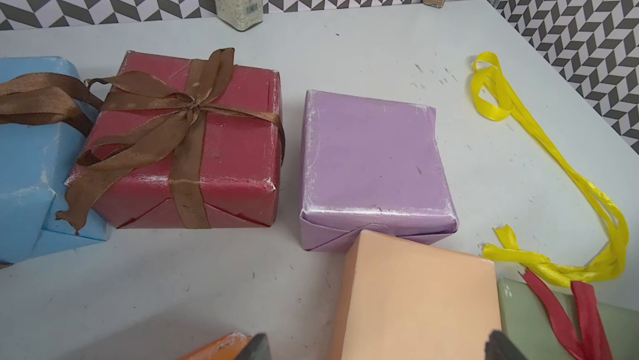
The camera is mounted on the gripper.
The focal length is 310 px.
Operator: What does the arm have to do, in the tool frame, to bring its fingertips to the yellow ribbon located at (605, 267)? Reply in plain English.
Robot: In the end effector's frame, the offset from the fingertips to the yellow ribbon located at (605, 267) is 307 mm to the right, 196 mm down and 224 mm forward.
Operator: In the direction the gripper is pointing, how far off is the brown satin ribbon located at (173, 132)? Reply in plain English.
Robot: The axial distance from the jaws to the brown satin ribbon located at (173, 132) is 166 mm.
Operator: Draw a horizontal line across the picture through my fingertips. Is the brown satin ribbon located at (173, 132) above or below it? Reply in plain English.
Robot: The brown satin ribbon located at (173, 132) appears above the fingertips in the picture.
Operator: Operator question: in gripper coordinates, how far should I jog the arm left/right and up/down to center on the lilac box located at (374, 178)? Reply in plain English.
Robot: The in-plane displacement from the gripper axis to the lilac box located at (374, 178) amounts to 16 mm to the right and 51 mm down.
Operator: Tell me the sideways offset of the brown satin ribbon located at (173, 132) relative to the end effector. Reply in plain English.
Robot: Measured left/right from the fingertips, the brown satin ribbon located at (173, 132) sits 145 mm to the left.
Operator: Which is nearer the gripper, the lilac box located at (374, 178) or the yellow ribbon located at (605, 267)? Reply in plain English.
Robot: Of the yellow ribbon located at (605, 267) and the lilac box located at (374, 178), the one closer to the gripper's fingertips is the lilac box.
